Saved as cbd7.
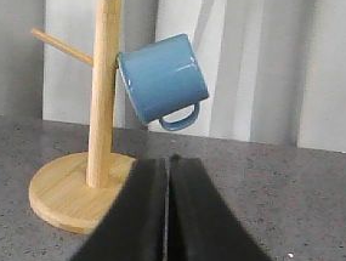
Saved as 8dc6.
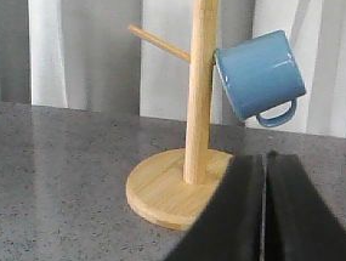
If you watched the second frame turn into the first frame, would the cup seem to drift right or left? left
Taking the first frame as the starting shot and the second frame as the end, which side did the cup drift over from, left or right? left
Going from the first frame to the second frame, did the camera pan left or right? left
